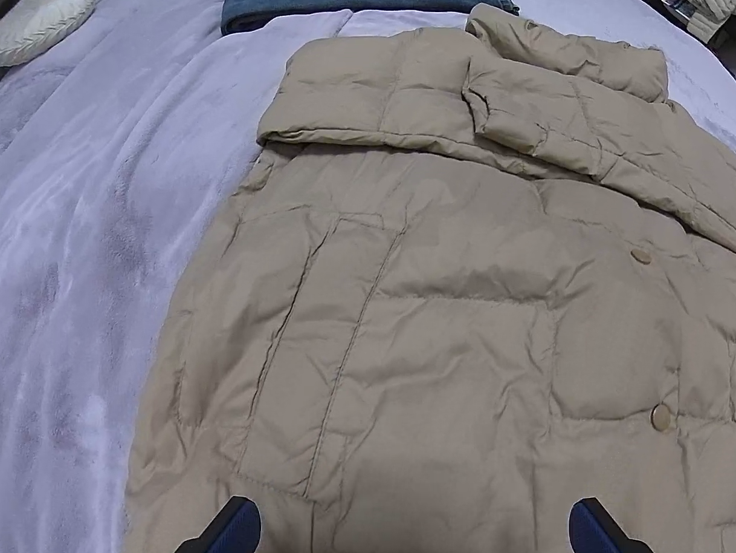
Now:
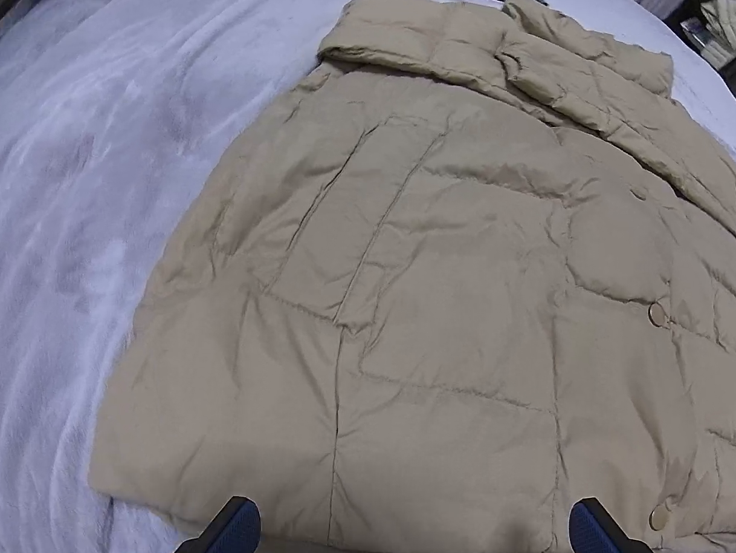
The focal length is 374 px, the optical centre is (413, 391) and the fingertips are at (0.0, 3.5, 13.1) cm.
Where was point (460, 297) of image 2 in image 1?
[428, 460]
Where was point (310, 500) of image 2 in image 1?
out of view
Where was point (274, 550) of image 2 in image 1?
out of view
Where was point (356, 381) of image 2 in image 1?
out of view
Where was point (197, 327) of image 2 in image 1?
[178, 518]
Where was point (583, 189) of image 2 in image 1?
[571, 283]
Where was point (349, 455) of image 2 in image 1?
out of view
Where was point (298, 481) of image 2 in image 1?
out of view
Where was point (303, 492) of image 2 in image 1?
out of view
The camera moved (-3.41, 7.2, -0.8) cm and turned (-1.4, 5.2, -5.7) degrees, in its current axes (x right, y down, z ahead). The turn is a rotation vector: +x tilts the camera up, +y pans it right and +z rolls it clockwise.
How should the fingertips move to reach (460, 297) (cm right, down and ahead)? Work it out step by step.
In image 1: (428, 460)
Lens distortion: small
With the camera's turn undone = (428, 460) rotated by (1.4, -5.2, 5.7) degrees = (388, 450)
Shift in y = 450 - 297 = 153 px
Pixels from centre = 450 - 391 = 59 px
Depth = (focal length * move down - pixels from centre * move ahead) / shift = (374 * 7.2 - 59 * (-0.8)) / 153 = (2692.8 - (-47.2)) / 153 = 2740 / 153 = 17.9 cm
Right of the camera = (x - centre x) * depth / focal length = (460 - 413) * 17.9 / 374 = 2.2 cm
Down from the camera = (y - centre y) * depth / focal length = (297 - 391) * 17.9 / 374 = -4.5 cm
From the fingertips = (right, down, depth) - fingertips = (2.2, -4.5, 17.9) - (0.0, 3.5, 13.1) = (2.2, -8.0, 4.8) cm
Between the fingers? no
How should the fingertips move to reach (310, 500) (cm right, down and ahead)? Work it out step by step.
In image 1: out of view, so can't triangulate
Estimated depth ≈ 14.2 cm
Right of the camera ≈ -4.1 cm
Down from the camera ≈ 4.4 cm
From the fingertips = (right, down, depth) - fingertips = (-4.1, 4.4, 14.2) - (0.0, 3.5, 13.1) = (-4.1, 0.9, 1.1) cm
Between the fingers? maybe
